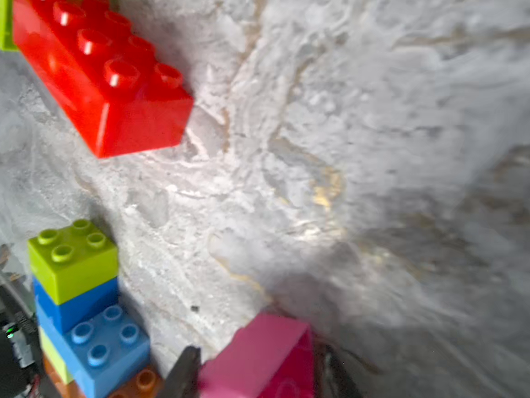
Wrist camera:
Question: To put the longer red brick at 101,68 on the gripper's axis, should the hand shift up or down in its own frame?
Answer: It's up.

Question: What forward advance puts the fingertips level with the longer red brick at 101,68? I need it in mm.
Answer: About 32mm.

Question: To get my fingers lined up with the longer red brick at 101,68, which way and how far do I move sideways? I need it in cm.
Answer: Approximately 4.7cm to the left.

